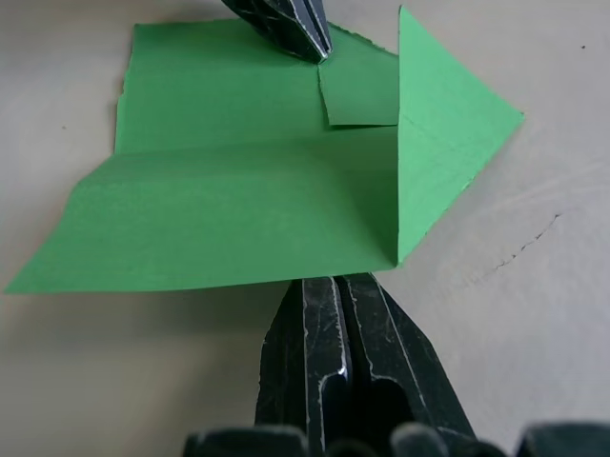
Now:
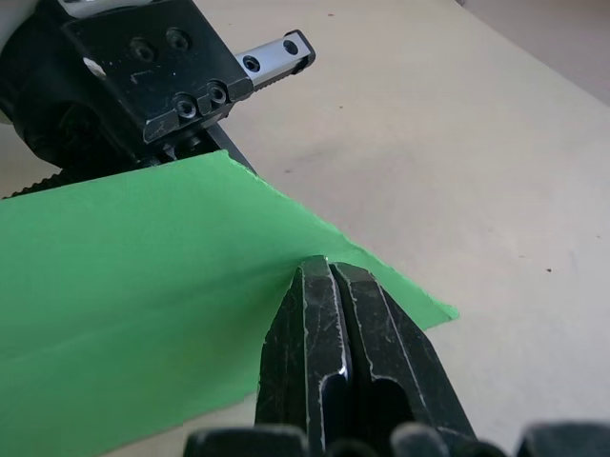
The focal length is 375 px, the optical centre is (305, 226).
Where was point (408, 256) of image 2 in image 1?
[451, 39]
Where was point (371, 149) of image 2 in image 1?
out of view
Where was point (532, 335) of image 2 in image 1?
[566, 95]
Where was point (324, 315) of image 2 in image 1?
on the gripper
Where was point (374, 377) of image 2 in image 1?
on the gripper
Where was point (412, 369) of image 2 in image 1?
on the gripper
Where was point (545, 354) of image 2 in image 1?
[578, 108]
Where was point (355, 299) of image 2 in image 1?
on the gripper
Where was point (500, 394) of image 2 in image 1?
[535, 131]
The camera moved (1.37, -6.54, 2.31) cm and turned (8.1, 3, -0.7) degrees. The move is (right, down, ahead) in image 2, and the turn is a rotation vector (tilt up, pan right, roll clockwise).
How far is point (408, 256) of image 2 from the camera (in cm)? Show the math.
Same point in image 1: (451, 39)
Lens distortion: small
With the camera's turn undone = (451, 39) rotated by (-8.1, -3, 0.7) degrees = (423, 105)
Disparity in y = 105 − 256 = -151 px
Pixels from centre = 105 − 226 = -121 px
Depth = (focal length × move down − pixels from centre × move ahead) ÷ disparity = (375 × (-6.54) − (-121) × 2.31) ÷ (-151) = (-2452.5 − (-279.51)) ÷ (-151) = -2172.99 ÷ (-151) = 14.4 cm
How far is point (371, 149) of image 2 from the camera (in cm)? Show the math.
Same point in image 1: out of view, so can't triangulate
Estimated depth ≈ 17.6 cm
